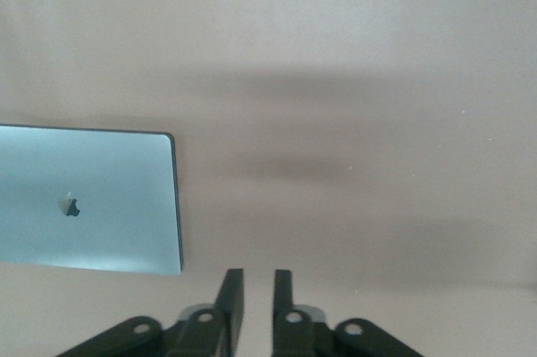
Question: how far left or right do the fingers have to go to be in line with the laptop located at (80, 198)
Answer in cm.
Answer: left by 26.4 centimeters

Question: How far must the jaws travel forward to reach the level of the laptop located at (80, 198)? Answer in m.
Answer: around 0.320 meters

